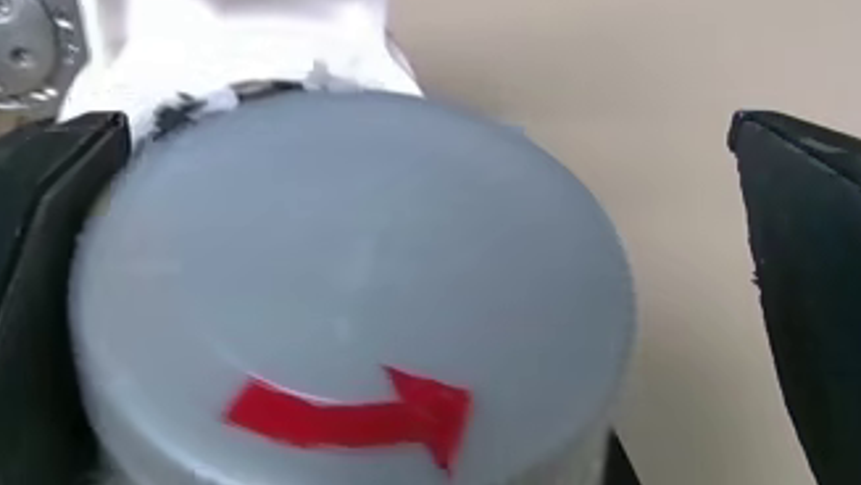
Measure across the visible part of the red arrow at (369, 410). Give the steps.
Physical size: about 2.0 cm
Edges: (241, 390), (467, 427)
Apparent size = sqrt((467 - 241)^2 + (427 - 390)^2) = 229 px
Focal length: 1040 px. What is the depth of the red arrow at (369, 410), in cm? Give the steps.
Distance from the camera = focal length * physical size / apparent size = 1040 * 2.0 / 229 = 9.1 cm
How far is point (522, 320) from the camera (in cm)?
10.0
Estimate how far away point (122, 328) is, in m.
0.10
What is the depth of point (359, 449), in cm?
8.9
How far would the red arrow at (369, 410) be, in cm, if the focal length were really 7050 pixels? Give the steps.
Distance from the camera = focal length * physical size / apparent size = 7050 * 2.0 / 229 = 61.6 cm
